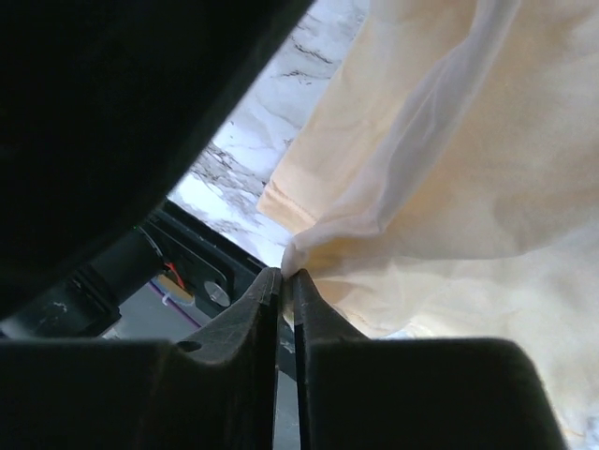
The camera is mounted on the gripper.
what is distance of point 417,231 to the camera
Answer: About 13.9 centimetres.
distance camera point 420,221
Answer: About 13.7 centimetres.
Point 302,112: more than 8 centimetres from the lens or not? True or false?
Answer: True.
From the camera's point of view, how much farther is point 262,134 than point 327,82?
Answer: About 3.9 centimetres.
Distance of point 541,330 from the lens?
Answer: About 15.1 centimetres.
